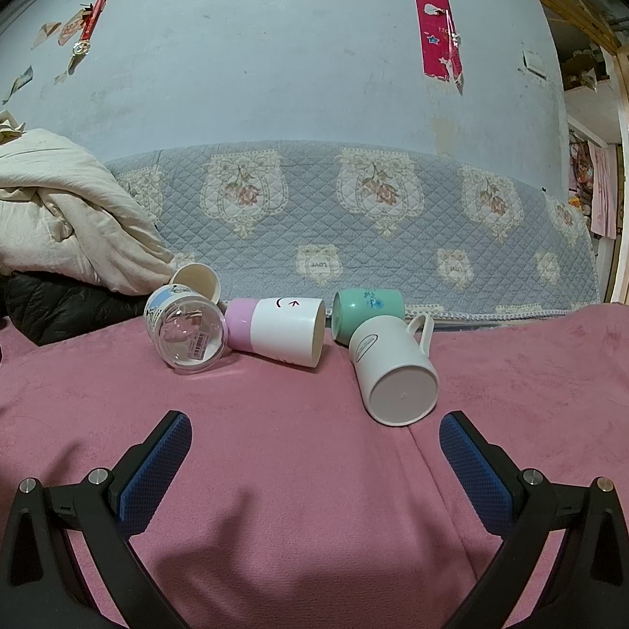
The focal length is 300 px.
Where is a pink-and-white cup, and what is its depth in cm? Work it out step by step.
Location: (276, 330)
Opposite edges: (273, 359), (276, 298)
Apparent size = sqrt((276 - 273)^2 + (359 - 298)^2) = 61 px
True size: about 6.6 cm
Depth = focal length * true size / apparent size = 300 * 6.6 / 61 = 32.5 cm
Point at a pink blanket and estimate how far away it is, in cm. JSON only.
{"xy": [317, 484], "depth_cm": 18.0}
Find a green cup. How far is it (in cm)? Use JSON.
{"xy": [366, 306], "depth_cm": 39.0}
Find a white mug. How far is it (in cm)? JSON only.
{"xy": [392, 370], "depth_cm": 25.2}
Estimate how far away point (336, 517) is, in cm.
15.4
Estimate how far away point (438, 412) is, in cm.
26.9
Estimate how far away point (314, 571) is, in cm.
11.6
